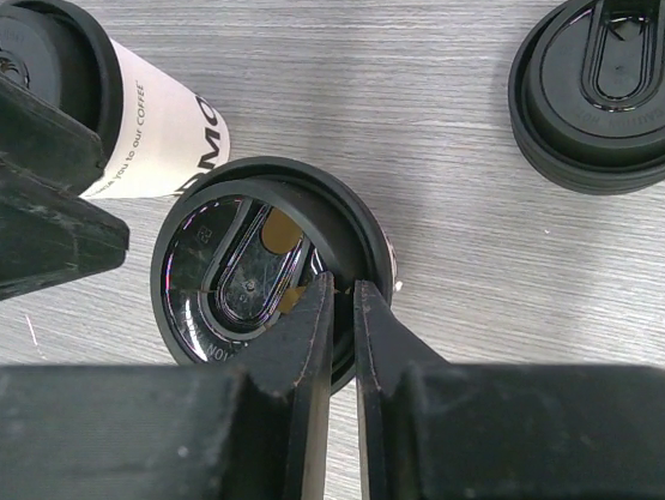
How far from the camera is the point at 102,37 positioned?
0.624ft

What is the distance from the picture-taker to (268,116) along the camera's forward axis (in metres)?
0.28

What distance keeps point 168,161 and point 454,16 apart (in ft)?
0.56

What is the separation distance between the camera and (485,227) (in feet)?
0.80

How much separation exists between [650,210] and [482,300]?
91mm

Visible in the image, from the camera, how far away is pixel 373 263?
152 millimetres

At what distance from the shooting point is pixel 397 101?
258 millimetres

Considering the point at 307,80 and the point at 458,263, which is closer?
the point at 458,263

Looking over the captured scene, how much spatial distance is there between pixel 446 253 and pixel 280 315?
125mm

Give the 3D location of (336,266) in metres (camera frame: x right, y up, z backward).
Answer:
(0.001, -0.005, -0.144)

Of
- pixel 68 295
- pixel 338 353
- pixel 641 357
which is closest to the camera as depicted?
pixel 338 353

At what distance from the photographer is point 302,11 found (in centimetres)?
27.6

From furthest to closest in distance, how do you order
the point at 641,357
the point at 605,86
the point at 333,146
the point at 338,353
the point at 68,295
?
the point at 68,295
the point at 333,146
the point at 641,357
the point at 605,86
the point at 338,353

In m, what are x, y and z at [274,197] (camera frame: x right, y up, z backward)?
(-0.018, 0.017, -0.148)

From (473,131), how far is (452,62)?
0.04m

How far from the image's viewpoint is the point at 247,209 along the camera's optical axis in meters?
0.15

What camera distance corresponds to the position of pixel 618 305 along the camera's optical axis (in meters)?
0.22

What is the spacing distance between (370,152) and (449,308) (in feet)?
0.32

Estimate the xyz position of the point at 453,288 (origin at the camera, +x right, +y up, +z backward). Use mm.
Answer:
(65, -20, -249)

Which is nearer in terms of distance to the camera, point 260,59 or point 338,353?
point 338,353

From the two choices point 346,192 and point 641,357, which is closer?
point 346,192

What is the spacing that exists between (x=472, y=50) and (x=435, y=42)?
21 mm

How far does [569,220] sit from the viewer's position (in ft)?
0.75
